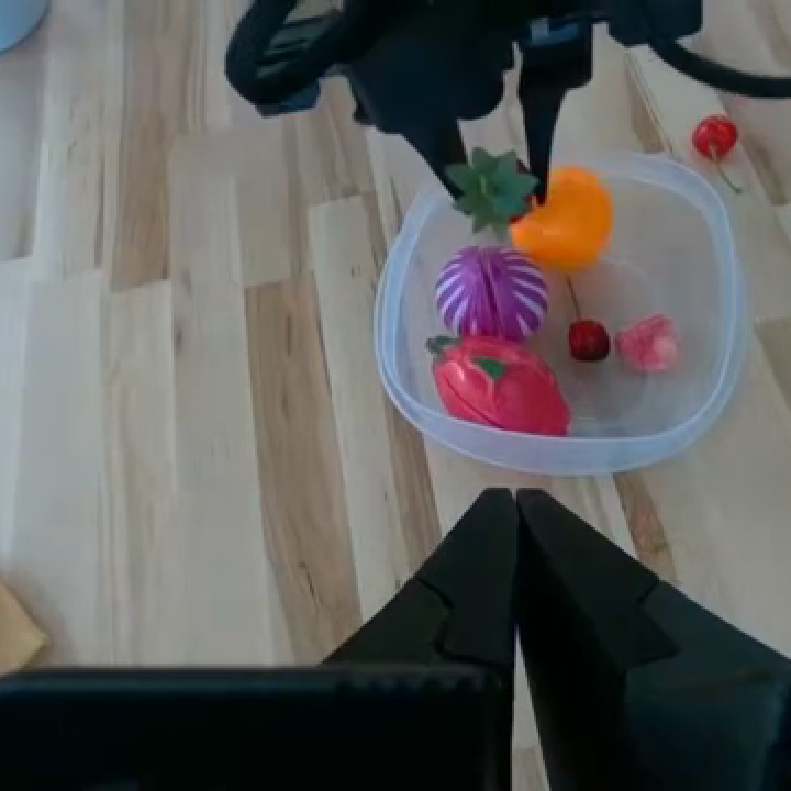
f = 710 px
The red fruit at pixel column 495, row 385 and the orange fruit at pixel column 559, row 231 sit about 9.1 centimetres from each other.
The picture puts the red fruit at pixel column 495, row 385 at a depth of 33.1 centimetres.
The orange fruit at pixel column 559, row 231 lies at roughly 36.2 centimetres from the camera.
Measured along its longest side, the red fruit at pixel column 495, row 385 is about 6.0 centimetres.
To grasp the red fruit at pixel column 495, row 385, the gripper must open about 4.0 centimetres.
